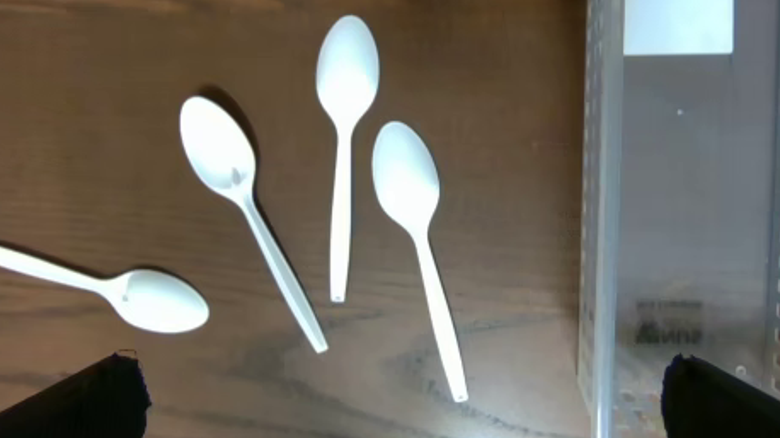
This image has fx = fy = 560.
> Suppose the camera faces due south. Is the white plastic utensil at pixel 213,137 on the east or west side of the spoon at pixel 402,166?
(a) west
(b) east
(b)
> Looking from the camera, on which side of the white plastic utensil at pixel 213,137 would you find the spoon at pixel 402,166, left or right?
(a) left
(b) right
(b)
